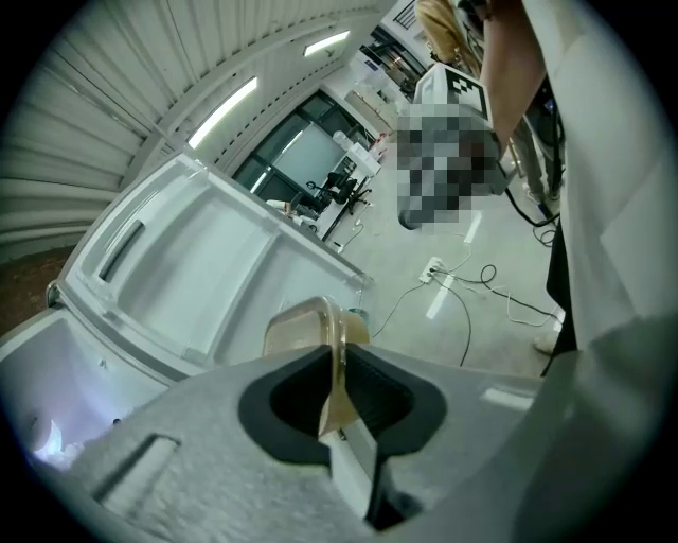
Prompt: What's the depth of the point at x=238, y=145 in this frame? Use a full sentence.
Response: In camera coordinates, the point at x=238, y=145 has a depth of 246.3 cm.

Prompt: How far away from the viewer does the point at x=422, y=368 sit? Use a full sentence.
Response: The picture puts the point at x=422, y=368 at a depth of 6.6 cm.

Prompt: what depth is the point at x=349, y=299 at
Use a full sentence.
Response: The point at x=349, y=299 appears at a camera distance of 51.8 cm.

